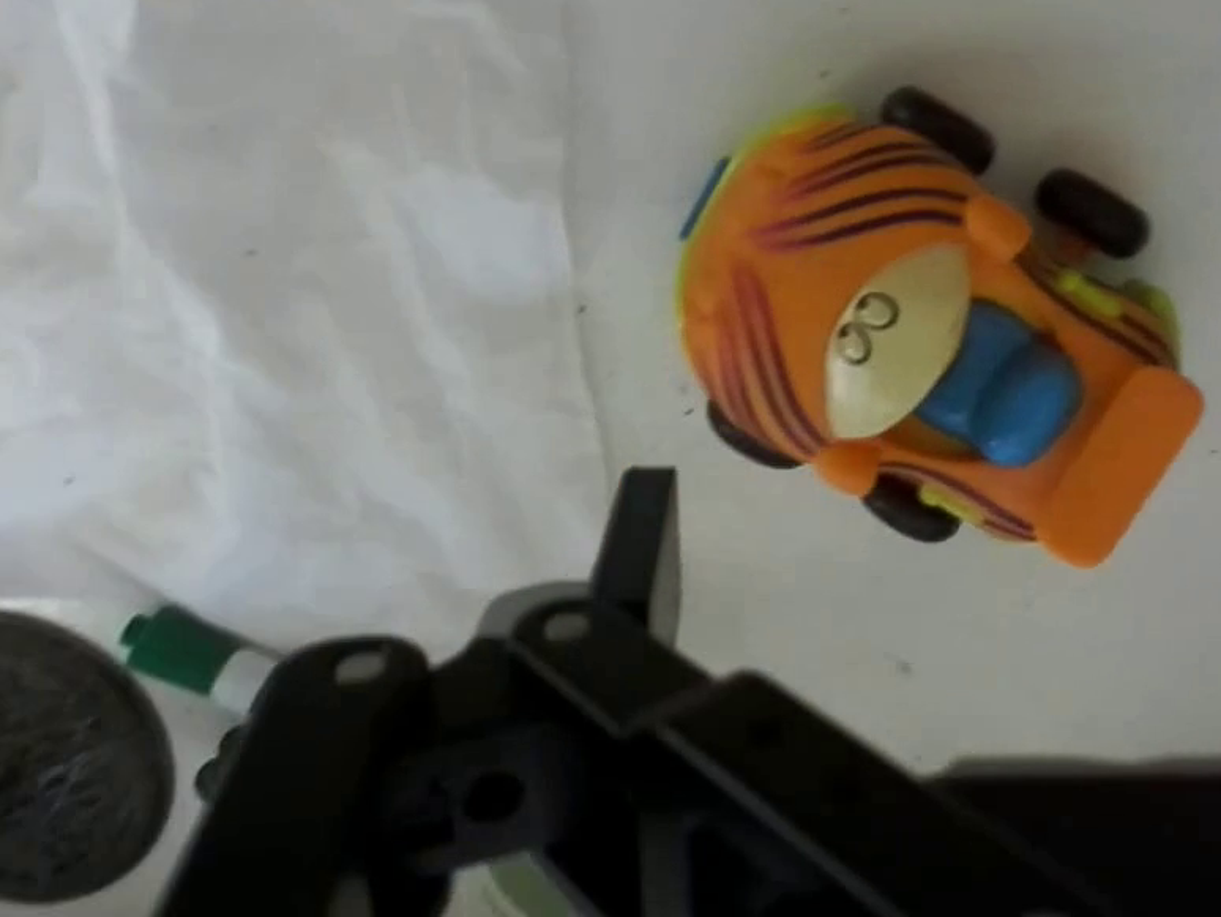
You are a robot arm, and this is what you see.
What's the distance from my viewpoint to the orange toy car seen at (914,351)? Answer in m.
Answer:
0.234 meters
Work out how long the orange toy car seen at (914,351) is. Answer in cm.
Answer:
11.9 centimeters
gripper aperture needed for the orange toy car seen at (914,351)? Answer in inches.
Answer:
2.7 inches
